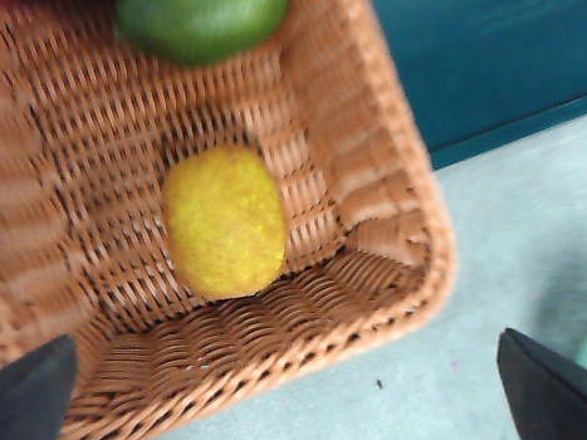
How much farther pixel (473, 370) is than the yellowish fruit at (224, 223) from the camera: 7.2 cm.
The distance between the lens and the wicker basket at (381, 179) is 26.8 cm.
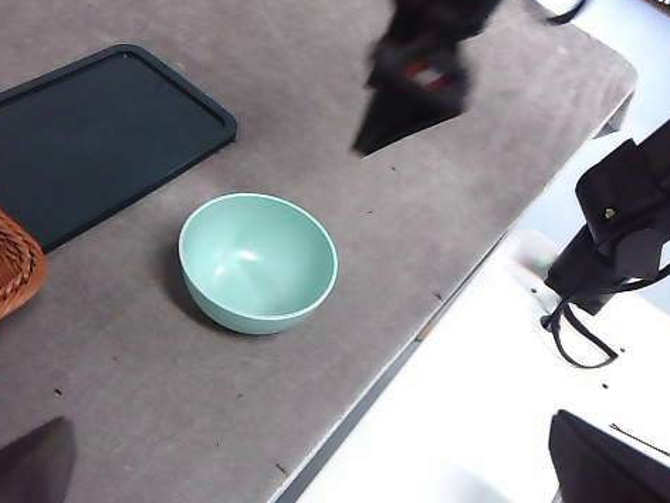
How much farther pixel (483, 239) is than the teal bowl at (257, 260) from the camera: 10.9 cm.
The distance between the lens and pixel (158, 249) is 52.9 cm.
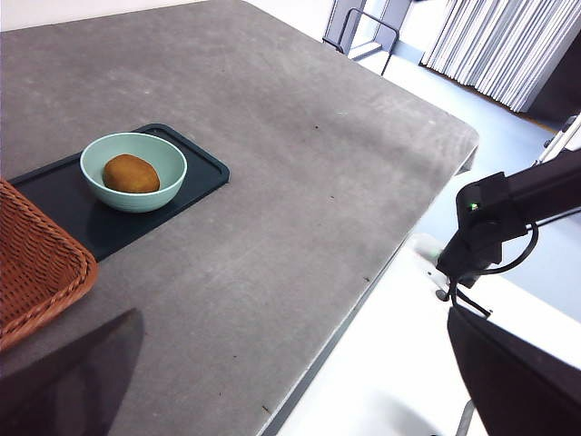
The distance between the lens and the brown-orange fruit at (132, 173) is 51.4 cm.
